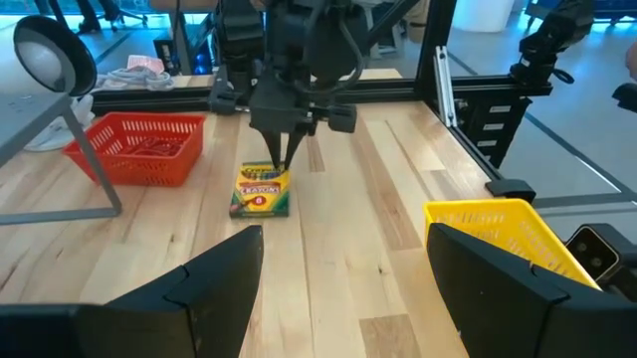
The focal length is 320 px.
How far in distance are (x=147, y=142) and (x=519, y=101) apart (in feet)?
2.352

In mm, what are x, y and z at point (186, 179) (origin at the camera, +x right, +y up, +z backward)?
(-188, 4, -450)

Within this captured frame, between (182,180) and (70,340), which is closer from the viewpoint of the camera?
(70,340)

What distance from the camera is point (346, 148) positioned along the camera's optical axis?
1.685 feet

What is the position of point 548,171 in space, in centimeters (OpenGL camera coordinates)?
(136.4, 6.4, -190.6)

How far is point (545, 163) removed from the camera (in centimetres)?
197.2

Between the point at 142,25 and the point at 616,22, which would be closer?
the point at 142,25

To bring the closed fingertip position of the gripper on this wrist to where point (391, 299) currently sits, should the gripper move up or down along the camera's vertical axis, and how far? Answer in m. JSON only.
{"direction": "down", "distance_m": 0.093}

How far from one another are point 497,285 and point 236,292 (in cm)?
6.1

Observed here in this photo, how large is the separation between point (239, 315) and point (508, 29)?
194.57 inches

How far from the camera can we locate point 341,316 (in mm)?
294

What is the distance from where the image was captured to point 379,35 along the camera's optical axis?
57.6 centimetres

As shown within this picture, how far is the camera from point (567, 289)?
0.062m

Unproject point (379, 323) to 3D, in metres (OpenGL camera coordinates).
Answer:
(0.053, -0.127, -0.289)

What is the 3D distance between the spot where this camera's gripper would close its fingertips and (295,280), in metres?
0.230

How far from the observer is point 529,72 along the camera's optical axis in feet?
2.164

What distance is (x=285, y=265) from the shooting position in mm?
338

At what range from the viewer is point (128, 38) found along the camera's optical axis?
11.137ft

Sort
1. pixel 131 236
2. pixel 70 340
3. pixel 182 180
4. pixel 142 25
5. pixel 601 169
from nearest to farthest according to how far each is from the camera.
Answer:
1. pixel 70 340
2. pixel 131 236
3. pixel 182 180
4. pixel 601 169
5. pixel 142 25

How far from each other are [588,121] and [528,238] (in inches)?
110.36

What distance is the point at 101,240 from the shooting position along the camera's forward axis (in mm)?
362

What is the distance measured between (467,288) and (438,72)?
22.98 inches

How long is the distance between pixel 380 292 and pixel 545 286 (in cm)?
26.5

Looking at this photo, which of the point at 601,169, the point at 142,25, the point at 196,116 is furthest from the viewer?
the point at 142,25

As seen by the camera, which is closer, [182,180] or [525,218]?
[525,218]

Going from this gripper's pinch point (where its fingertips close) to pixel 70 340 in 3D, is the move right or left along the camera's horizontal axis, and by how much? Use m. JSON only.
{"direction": "left", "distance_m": 0.038}

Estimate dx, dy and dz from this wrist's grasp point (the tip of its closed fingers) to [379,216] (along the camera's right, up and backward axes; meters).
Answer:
(0.062, -0.023, -0.286)
